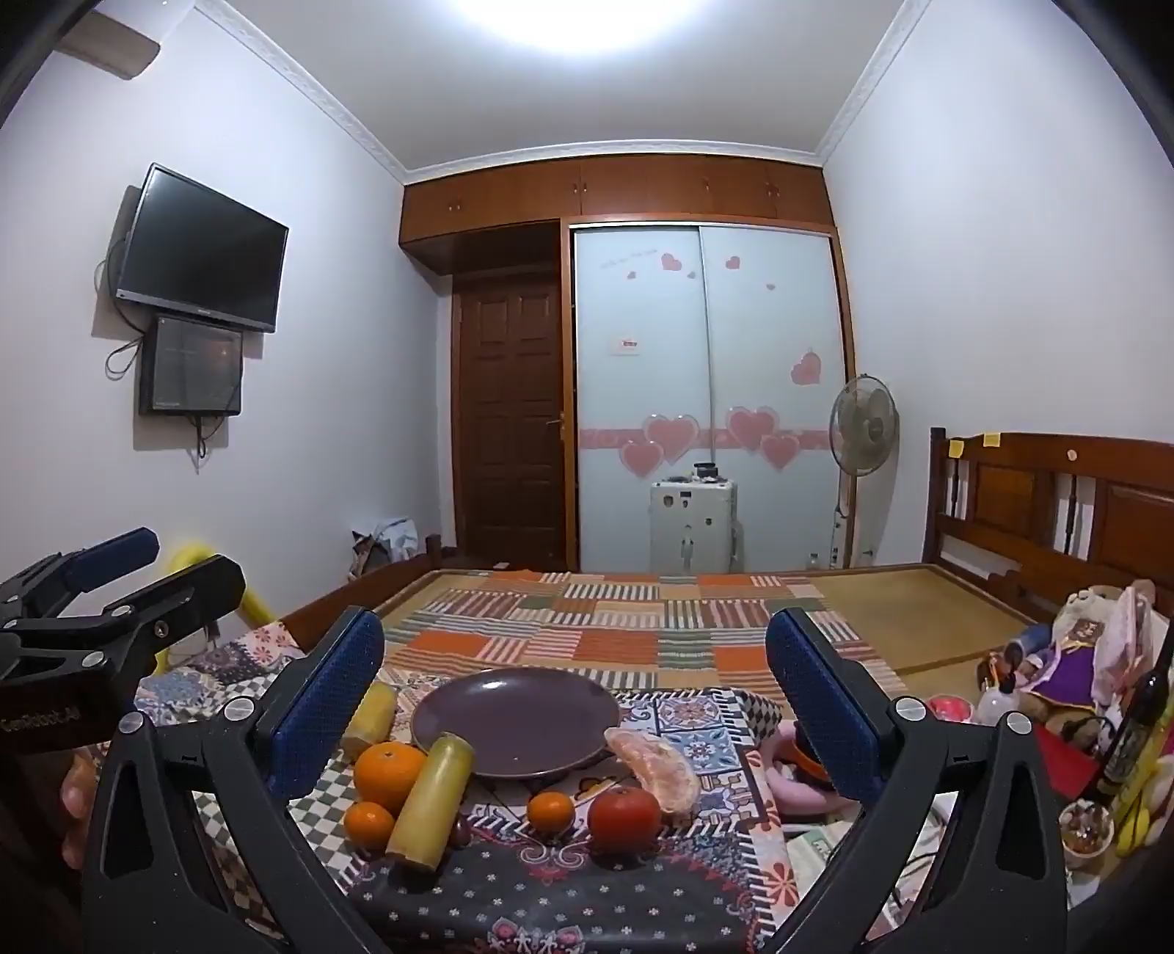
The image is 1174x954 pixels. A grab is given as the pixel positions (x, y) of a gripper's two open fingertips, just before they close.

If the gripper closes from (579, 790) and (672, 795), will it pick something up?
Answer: No

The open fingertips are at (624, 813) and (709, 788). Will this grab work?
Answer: No

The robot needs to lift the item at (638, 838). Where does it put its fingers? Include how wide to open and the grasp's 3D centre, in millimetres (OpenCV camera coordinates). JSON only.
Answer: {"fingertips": [[572, 828], [675, 829]], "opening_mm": 71, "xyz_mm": [34, 234, 244]}

